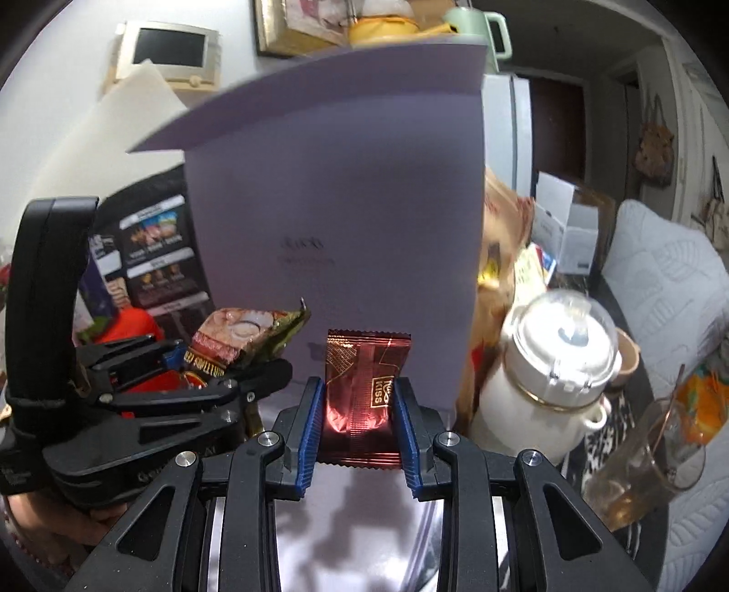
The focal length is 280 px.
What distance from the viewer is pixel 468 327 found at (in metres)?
0.167

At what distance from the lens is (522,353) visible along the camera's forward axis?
0.475 feet

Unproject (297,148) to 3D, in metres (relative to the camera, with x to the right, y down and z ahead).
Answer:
(-0.037, -0.096, 0.144)

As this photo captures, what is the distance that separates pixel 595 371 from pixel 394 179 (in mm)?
157

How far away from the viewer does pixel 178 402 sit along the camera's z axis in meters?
0.098

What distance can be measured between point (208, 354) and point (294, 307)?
82 millimetres

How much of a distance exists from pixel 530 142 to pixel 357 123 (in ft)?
2.373

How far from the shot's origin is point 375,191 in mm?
145

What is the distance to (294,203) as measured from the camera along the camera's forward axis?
16.4 centimetres

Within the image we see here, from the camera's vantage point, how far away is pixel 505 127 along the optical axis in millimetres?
561

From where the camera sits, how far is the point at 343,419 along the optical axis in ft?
0.359

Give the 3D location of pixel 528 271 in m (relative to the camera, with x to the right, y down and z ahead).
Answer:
(0.274, -0.064, 0.390)

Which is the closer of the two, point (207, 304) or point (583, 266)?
point (207, 304)

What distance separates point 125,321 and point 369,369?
235mm

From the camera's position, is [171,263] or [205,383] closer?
[205,383]

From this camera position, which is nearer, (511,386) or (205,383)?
(205,383)

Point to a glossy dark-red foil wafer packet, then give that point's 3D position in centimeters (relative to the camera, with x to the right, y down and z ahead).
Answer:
(362,387), at (0.2, 3.3, 11.6)

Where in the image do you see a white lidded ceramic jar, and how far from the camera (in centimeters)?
(551, 387), 12.5 centimeters

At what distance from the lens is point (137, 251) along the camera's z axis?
21.9 cm
